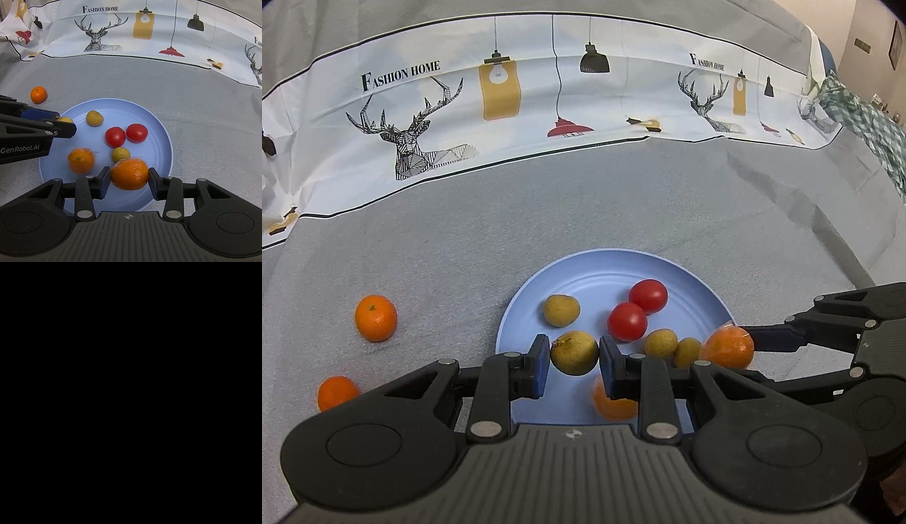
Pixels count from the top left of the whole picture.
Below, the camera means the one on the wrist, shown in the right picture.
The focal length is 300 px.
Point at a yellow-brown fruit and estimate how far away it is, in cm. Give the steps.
Pixel: (574, 352)
Edges: (574, 331), (574, 375)
Apparent span = 375 − 331 = 44 px
Physical span ≈ 2.2 cm
Depth = focal length × physical span / apparent span = 300 × 2.2 / 44 = 15.0 cm
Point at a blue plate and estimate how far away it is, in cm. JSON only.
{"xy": [664, 262], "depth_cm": 27.3}
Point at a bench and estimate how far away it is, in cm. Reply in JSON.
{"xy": [443, 250], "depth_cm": 28.3}
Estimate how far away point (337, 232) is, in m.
0.274
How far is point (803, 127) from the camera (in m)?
0.734
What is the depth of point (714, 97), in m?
0.591
